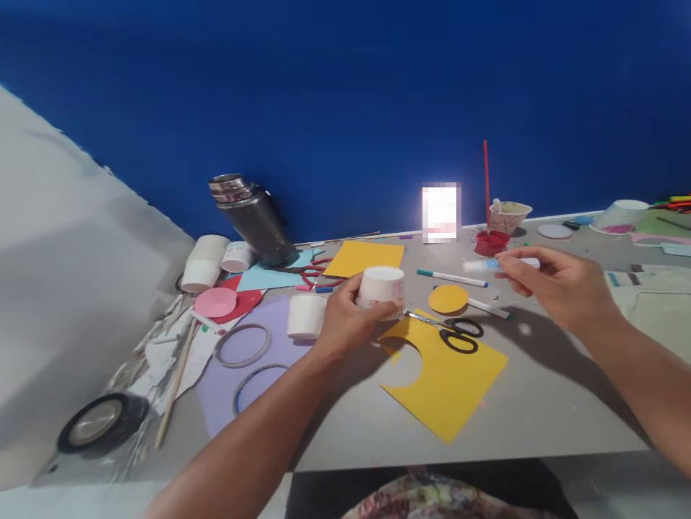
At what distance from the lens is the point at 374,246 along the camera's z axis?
0.54m

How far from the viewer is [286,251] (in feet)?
1.72

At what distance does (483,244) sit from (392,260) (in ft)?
0.63

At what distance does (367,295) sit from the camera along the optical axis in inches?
11.06

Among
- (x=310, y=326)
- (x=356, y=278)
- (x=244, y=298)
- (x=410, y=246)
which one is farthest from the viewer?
(x=410, y=246)

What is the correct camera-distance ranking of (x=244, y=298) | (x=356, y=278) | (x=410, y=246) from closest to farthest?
(x=356, y=278) < (x=244, y=298) < (x=410, y=246)

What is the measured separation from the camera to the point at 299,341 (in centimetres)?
36.6

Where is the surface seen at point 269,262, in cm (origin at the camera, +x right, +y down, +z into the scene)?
(-17.0, 0.8, 53.7)

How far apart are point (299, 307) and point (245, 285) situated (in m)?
0.19

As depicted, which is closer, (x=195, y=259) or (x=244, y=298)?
(x=244, y=298)

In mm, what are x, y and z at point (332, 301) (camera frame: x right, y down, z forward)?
(-15, 68, 281)

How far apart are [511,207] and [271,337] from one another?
581 millimetres

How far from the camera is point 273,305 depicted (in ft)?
1.44

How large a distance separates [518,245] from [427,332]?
335 millimetres

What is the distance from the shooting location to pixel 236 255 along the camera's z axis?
1.691 feet

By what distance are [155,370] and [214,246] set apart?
31.0 centimetres

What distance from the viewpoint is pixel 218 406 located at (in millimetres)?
312

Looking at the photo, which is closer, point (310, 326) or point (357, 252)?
point (310, 326)

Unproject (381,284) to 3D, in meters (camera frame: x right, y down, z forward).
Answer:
(0.044, 0.040, 0.272)

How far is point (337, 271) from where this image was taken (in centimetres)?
46.9

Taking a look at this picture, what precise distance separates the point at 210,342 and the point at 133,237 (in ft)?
0.97

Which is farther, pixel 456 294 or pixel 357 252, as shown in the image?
pixel 357 252

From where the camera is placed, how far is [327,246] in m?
0.57
